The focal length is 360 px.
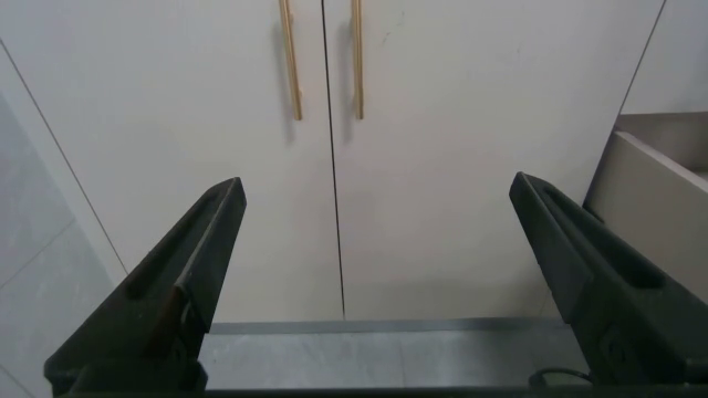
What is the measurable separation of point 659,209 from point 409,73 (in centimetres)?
34.4

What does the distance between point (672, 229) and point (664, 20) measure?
240 mm

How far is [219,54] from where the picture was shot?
0.42 meters

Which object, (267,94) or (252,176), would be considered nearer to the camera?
(267,94)

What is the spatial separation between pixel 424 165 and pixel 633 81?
0.909 ft

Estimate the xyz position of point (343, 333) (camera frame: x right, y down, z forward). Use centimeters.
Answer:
(-1.9, 28.6, 80.4)

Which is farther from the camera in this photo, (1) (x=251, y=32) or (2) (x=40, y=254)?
(2) (x=40, y=254)

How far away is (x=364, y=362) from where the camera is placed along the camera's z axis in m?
0.75

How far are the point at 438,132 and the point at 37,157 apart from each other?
553 millimetres

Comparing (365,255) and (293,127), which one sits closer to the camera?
(293,127)

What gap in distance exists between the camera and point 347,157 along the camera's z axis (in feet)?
1.65

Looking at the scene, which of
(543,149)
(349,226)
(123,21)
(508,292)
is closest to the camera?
(123,21)

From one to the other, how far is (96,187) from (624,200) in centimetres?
75.0

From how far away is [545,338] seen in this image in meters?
0.78

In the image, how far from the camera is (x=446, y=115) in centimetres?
47.0

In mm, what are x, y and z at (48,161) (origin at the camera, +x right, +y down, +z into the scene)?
(-429, -60, 507)

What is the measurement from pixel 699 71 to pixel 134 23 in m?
0.68

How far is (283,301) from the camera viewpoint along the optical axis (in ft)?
2.21

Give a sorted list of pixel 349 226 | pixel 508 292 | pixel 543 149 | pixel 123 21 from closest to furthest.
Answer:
pixel 123 21 → pixel 543 149 → pixel 349 226 → pixel 508 292

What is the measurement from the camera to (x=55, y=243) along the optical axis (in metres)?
0.53

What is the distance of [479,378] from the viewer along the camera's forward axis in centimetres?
72.0

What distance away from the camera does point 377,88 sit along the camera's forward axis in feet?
1.47

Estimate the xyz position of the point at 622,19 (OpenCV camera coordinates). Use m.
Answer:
(0.308, -0.211, 0.407)
